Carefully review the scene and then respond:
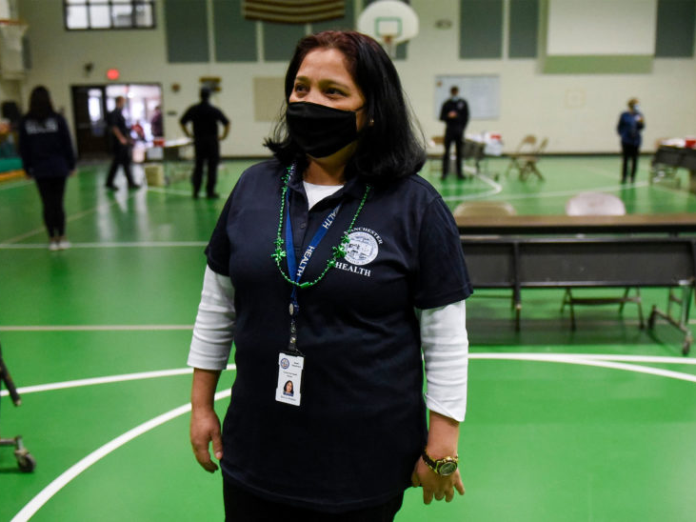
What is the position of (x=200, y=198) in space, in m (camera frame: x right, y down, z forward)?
(-2.66, -1.12, 13.06)

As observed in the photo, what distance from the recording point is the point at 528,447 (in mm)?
3479

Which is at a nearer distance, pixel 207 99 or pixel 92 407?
pixel 92 407

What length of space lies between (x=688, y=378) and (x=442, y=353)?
333cm

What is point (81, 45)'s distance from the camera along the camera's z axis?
22645 millimetres

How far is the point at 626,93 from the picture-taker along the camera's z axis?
22.6 meters

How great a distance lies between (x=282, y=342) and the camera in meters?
1.53

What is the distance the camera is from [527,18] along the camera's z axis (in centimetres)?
2222

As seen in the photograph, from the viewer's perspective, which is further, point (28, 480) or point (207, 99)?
point (207, 99)

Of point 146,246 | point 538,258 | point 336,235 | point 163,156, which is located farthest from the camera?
point 163,156

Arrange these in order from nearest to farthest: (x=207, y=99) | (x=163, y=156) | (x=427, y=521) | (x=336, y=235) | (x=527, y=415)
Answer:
(x=336, y=235), (x=427, y=521), (x=527, y=415), (x=207, y=99), (x=163, y=156)

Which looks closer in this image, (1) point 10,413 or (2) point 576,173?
(1) point 10,413

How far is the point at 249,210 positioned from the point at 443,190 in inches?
479

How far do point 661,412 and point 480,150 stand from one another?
12675 mm

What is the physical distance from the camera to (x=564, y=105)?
2285 cm

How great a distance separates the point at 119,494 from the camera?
311 cm

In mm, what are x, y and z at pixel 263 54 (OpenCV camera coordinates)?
(-2624, -6387, 22433)

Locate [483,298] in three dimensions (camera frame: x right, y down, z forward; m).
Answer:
(1.18, 0.33, 6.27)

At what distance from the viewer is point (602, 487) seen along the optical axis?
3.11 m

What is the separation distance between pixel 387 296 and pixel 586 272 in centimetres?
376

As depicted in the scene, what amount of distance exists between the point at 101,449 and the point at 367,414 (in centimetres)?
244

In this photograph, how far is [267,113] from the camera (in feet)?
75.6

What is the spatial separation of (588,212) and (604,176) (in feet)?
35.9
